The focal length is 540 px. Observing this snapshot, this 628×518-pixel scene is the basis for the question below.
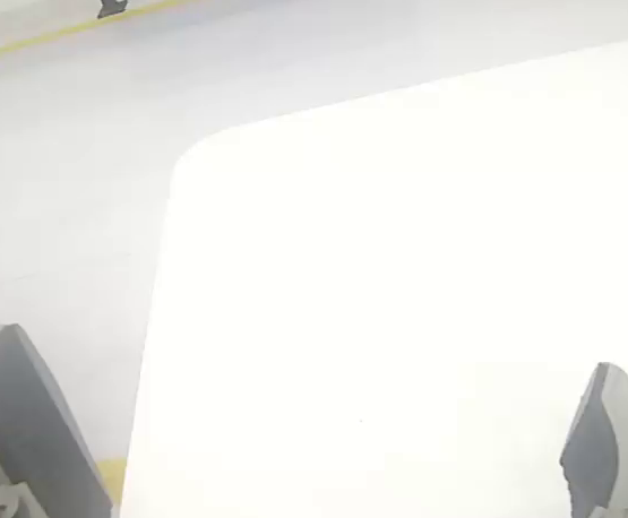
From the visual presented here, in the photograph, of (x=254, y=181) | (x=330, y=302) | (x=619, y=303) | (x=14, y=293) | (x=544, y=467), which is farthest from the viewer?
(x=14, y=293)

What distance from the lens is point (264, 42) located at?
2281 millimetres

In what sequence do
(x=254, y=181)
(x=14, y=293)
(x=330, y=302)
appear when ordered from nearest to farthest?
(x=330, y=302) → (x=254, y=181) → (x=14, y=293)

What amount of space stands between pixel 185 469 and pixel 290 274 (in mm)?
138

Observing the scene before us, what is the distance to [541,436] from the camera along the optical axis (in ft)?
0.79

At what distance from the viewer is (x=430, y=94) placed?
44.9cm

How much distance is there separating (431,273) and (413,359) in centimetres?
6.3

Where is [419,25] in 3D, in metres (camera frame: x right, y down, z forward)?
(0.389, -0.854, 2.113)

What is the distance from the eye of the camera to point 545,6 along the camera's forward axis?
2.02m

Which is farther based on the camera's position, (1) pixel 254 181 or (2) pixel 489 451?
(1) pixel 254 181

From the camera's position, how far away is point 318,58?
2.11 meters

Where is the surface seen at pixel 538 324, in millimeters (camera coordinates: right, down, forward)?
(120, 34, 284)

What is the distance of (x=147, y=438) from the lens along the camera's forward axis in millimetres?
285

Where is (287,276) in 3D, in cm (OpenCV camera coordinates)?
(-1.6, 1.1, 34.8)

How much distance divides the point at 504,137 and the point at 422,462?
0.824 ft

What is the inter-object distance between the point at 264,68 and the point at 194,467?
205.3cm

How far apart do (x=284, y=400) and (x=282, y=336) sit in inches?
1.72

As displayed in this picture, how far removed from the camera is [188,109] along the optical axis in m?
2.06

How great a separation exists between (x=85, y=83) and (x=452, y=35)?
1.49m

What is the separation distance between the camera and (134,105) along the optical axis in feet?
7.12

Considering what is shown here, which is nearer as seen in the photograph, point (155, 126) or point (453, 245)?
point (453, 245)

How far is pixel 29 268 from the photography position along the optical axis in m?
1.64

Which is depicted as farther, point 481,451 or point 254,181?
point 254,181
